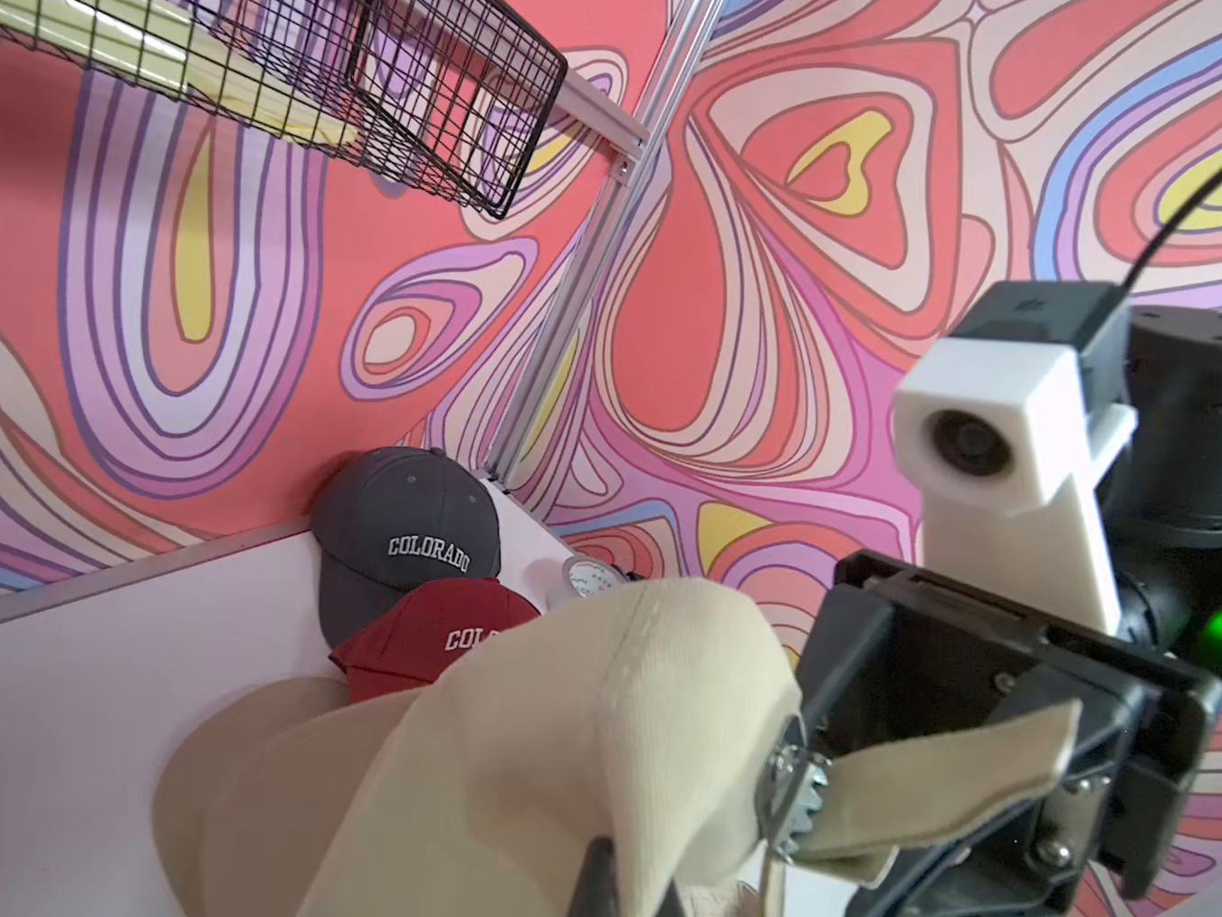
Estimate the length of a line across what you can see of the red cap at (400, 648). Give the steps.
True span ≈ 14.1 cm
Opposite edges: (347, 682), (501, 586)
Apparent span = √((501 − 347)² + (682 − 586)²) = 181 px
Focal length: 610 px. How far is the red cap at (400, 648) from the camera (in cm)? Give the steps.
Depth = focal length × true span / apparent span = 610 × 14.1 / 181 = 47.5 cm
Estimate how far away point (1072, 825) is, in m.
0.161
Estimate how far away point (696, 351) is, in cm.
77.6
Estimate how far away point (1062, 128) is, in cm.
56.7
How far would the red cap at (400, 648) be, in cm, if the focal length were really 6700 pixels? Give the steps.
Depth = focal length × true span / apparent span = 6700 × 14.1 / 181 = 521.9 cm
